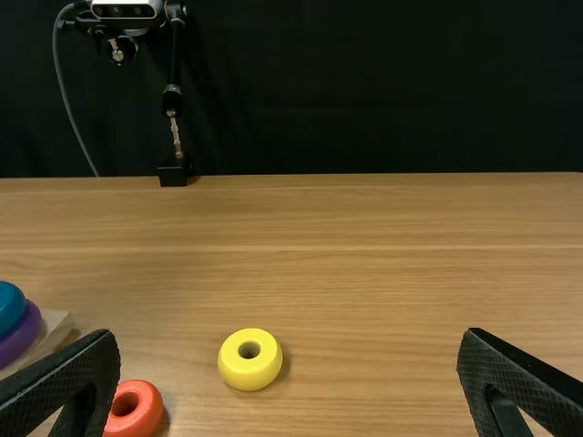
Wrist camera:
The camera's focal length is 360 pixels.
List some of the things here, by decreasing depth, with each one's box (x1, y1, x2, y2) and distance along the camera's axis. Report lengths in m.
wooden base: [0, 309, 74, 380], 0.296 m
purple ring: [0, 300, 41, 369], 0.262 m
yellow ring: [218, 328, 283, 391], 0.259 m
red ring: [103, 380, 164, 437], 0.227 m

